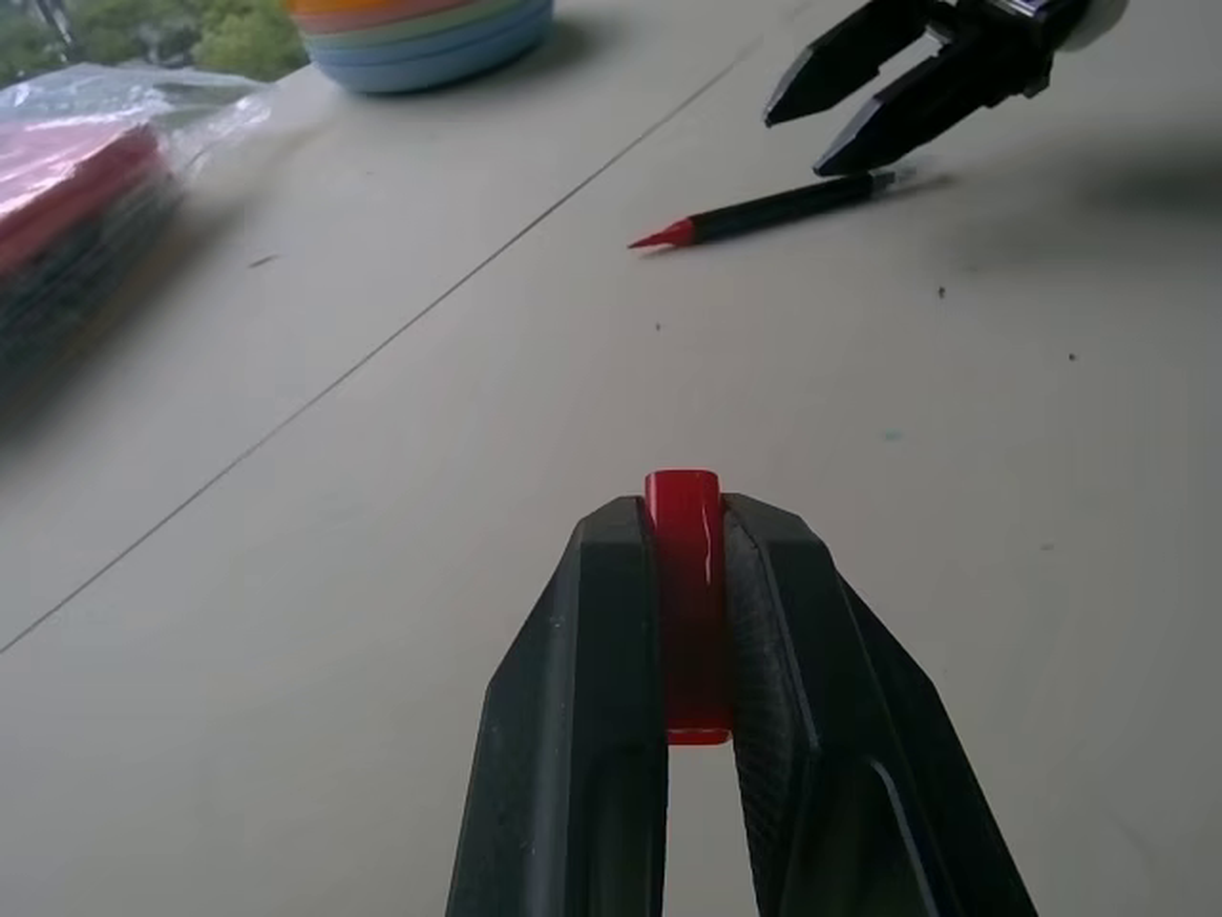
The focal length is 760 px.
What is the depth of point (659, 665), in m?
0.07
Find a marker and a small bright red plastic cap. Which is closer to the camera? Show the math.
Marker: pixel (732, 220), depth ≈ 30.9 cm
Small bright red plastic cap: pixel (680, 497), depth ≈ 9.2 cm
Compare the depths: 9.2 < 30.9
Closer: small bright red plastic cap
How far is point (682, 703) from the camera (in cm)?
8.1
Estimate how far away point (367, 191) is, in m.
0.42
